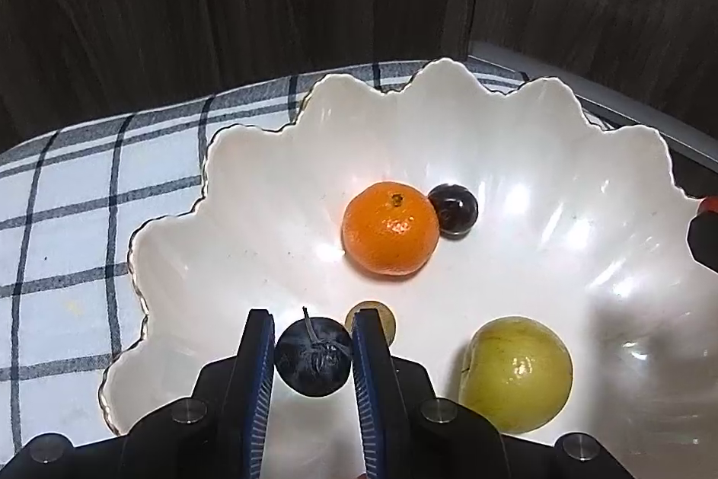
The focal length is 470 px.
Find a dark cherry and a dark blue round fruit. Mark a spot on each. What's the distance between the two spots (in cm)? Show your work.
Dark cherry: pixel (452, 209), depth ≈ 22.9 cm
Dark blue round fruit: pixel (314, 359), depth ≈ 11.4 cm
Offset in the image plane ≈ 8.0 cm
Depth offset = 22.9 - 11.4 = 11.5 cm
Straight-line distance = √(offset in the image plane² + depth offset²) = √(8.0² + 11.5²) = 14.0 cm
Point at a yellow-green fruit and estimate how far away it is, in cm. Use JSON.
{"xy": [518, 372], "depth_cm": 14.9}
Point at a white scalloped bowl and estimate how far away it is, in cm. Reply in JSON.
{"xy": [607, 173], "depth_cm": 21.7}
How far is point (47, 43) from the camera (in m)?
0.438
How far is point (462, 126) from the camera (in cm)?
24.2
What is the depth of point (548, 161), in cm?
23.3
